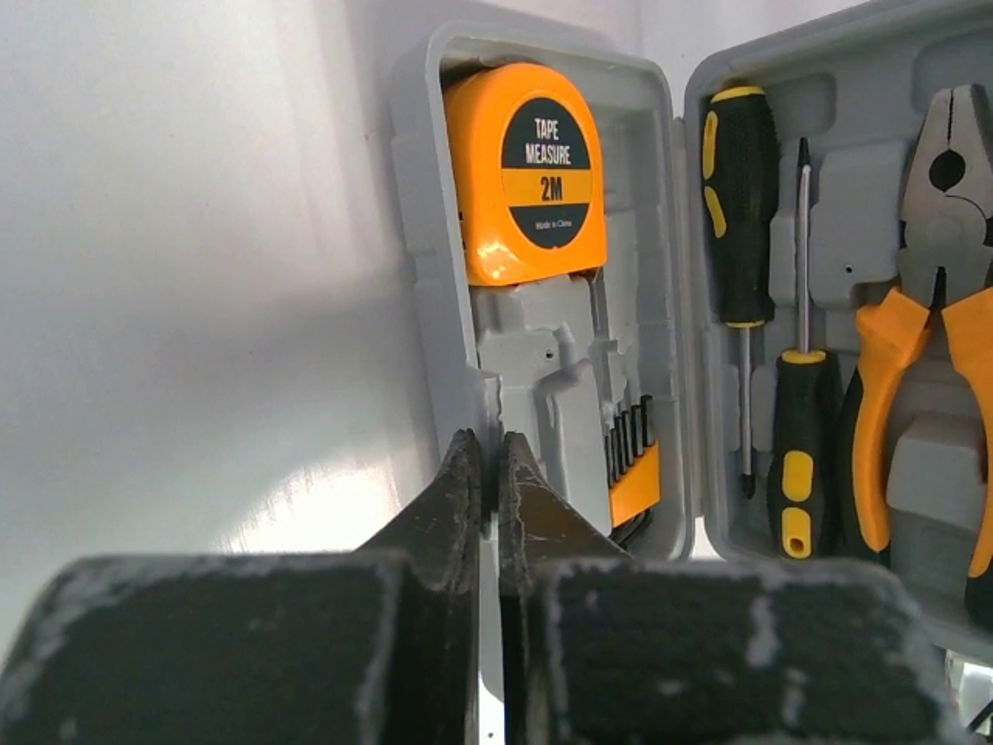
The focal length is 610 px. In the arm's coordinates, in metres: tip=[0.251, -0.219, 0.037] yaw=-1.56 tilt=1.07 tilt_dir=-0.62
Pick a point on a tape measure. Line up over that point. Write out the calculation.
Tape measure: pixel (522, 131)
Spot straight below the gripper: (405, 432)
Error right in the picture ≈ 0.014 m
Error up in the picture ≈ 0.080 m
Picture right, in the arm's axes = (cos(yaw), sin(yaw)) = (cos(-1.56), sin(-1.56)) = (0.011, -1.000)
Picture up, in the arm's axes = (-sin(yaw), cos(yaw)) = (1.000, 0.011)
Move = error right × picture right + error up × picture up = 0.014 × (0.011, -1.000) + 0.080 × (1.000, 0.011) = (0.080, -0.013) m
New position = tip + move = (0.251, -0.219) + (0.080, -0.013) = (0.331, -0.232) m
Distance to move = √(0.080² + (-0.013)²) = 0.081 m
Lined up before moving (within 0.02 m)? 0.081 ≥ 0.02, so no
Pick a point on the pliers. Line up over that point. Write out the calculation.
Pliers: pixel (947, 210)
Spot straight below the gripper: (405, 432)
Error right in the picture ≈ 0.104 m
Error up in the picture ≈ 0.061 m
Picture right, in the arm's axes = (cos(yaw), sin(yaw)) = (cos(-1.56), sin(-1.56)) = (0.011, -1.000)
Picture up, in the arm's axes = (-sin(yaw), cos(yaw)) = (1.000, 0.011)
Move = error right × picture right + error up × picture up = 0.104 × (0.011, -1.000) + 0.061 × (1.000, 0.011) = (0.062, -0.103) m
New position = tip + move = (0.251, -0.219) + (0.062, -0.103) = (0.313, -0.322) m
Distance to move = √(0.062² + (-0.103)²) = 0.120 m
Lined up before moving (within 0.02 m)? 0.120 ≥ 0.02, so no
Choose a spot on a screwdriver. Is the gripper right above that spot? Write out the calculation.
Screwdriver: pixel (739, 128)
Spot straight below the gripper: (405, 432)
Error right in the picture ≈ 0.098 m
Error up in the picture ≈ 0.095 m
Picture right, in the arm's axes = (cos(yaw), sin(yaw)) = (cos(-1.56), sin(-1.56)) = (0.011, -1.000)
Picture up, in the arm's axes = (-sin(yaw), cos(yaw)) = (1.000, 0.011)
Move = error right × picture right + error up × picture up = 0.098 × (0.011, -1.000) + 0.095 × (1.000, 0.011) = (0.096, -0.097) m
New position = tip + move = (0.251, -0.219) + (0.096, -0.097) = (0.347, -0.316) m
Distance to move = √(0.096² + (-0.097)²) = 0.136 m
Lined up (within 0.02 m)? 0.136 ≥ 0.02, so no
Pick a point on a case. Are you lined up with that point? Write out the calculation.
Case: pixel (849, 78)
Spot straight below the gripper: (405, 432)
Error right in the picture ≈ 0.105 m
Error up in the picture ≈ 0.105 m
Picture right, in the arm's axes = (cos(yaw), sin(yaw)) = (cos(-1.56), sin(-1.56)) = (0.011, -1.000)
Picture up, in the arm's axes = (-sin(yaw), cos(yaw)) = (1.000, 0.011)
Move = error right × picture right + error up × picture up = 0.105 × (0.011, -1.000) + 0.105 × (1.000, 0.011) = (0.106, -0.104) m
New position = tip + move = (0.251, -0.219) + (0.106, -0.104) = (0.357, -0.323) m
Distance to move = √(0.106² + (-0.104)²) = 0.148 m
Lined up (within 0.02 m)? 0.148 ≥ 0.02, so no
